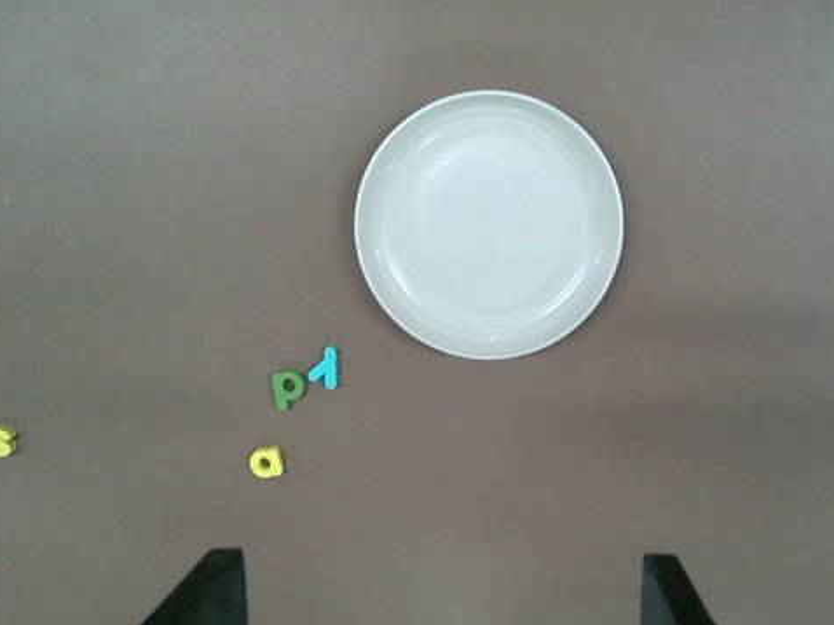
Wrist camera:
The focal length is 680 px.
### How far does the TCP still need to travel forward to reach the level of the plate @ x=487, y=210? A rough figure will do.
The plate is 366 mm ahead.

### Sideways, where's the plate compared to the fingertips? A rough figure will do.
Roughly 9 mm right.

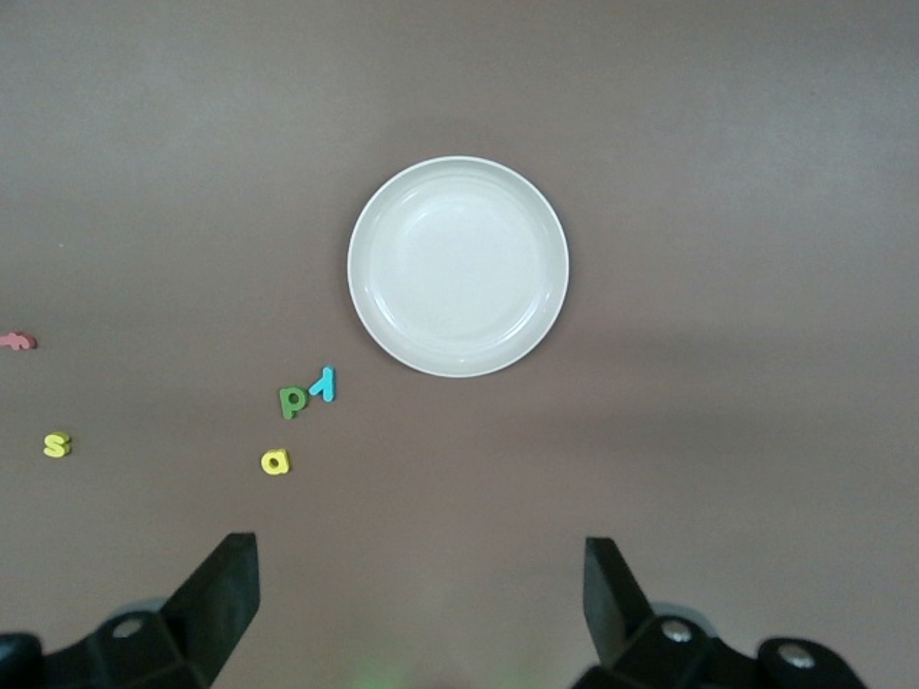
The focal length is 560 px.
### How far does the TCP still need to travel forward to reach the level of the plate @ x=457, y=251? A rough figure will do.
The plate is 365 mm ahead.

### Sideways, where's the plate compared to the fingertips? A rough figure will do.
Roughly 9 mm right.

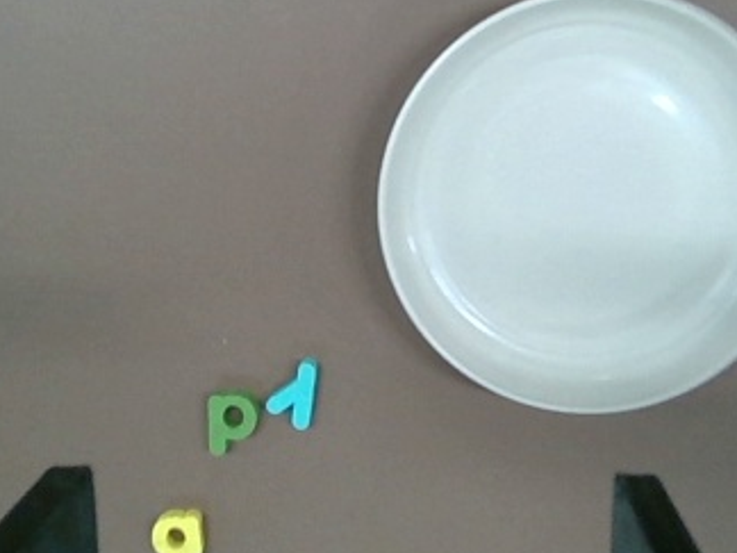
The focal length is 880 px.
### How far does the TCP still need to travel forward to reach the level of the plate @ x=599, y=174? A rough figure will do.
The plate is 263 mm ahead.

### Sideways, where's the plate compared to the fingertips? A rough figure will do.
Roughly 99 mm right.

